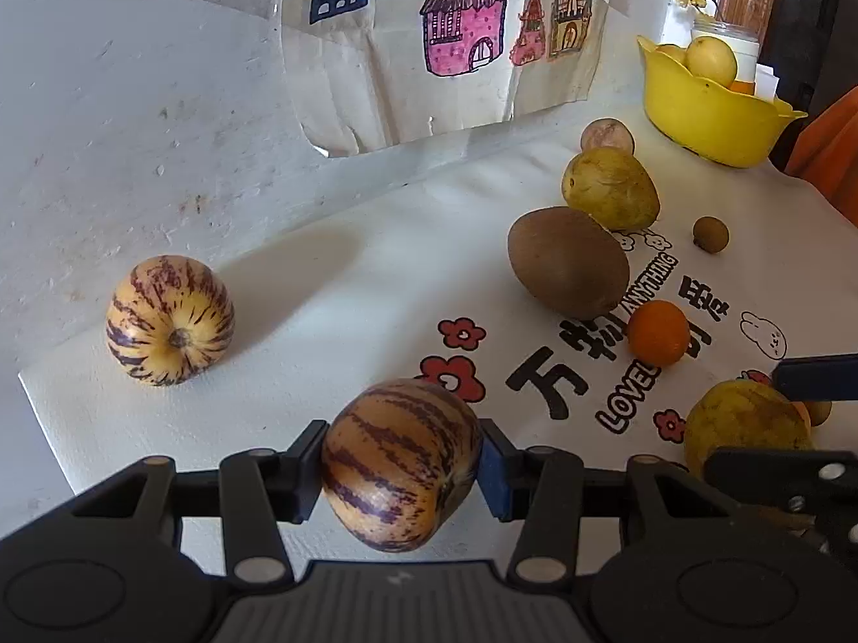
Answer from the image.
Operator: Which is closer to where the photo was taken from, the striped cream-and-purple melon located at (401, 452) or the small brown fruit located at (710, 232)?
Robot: The striped cream-and-purple melon.
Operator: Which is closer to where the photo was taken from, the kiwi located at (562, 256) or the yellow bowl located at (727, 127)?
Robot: The kiwi.
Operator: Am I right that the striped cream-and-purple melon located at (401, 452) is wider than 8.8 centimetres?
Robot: No.
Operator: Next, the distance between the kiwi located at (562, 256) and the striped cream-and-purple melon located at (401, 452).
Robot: Roughly 5.3 inches.
